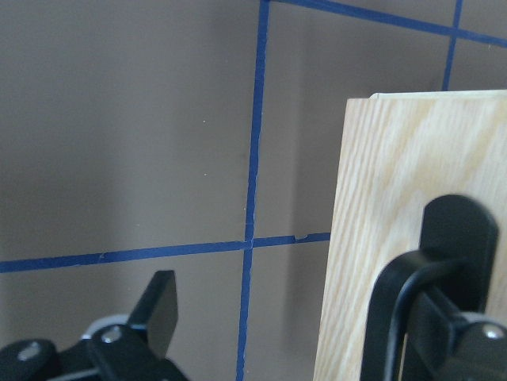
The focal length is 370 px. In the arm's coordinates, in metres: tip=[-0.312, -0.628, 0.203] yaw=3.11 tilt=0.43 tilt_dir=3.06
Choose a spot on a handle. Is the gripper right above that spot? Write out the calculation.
Handle: at (399, 310)
Where the gripper would land: (185, 186)
Error right in the image ≈ 0.026 m
Error up in the image ≈ 0.000 m
Image right, in the arm's axes = (cos(yaw), sin(yaw)) = (cos(3.11), sin(3.11)) = (-1.000, 0.032)
Image up, in the arm's axes = (-sin(yaw), cos(yaw)) = (-0.032, -1.000)
Move = error right × image right + error up × image up = 0.026 × (-1.000, 0.032) + 0.000 × (-0.032, -1.000) = (-0.026, 0.001) m
New position = tip + move = (-0.312, -0.628) + (-0.026, 0.001) = (-0.338, -0.627) m
Distance to move = √((-0.026)² + 0.001²) = 0.026 m
Lined up (within 0.02 m)? 0.026 ≥ 0.02, so no
